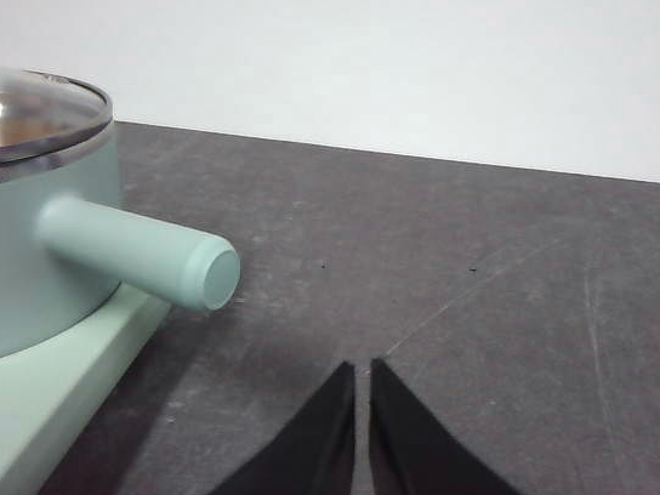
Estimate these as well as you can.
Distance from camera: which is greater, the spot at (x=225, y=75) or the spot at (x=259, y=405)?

the spot at (x=225, y=75)

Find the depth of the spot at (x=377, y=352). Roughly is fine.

357 mm

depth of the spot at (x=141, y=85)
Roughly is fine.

735 mm

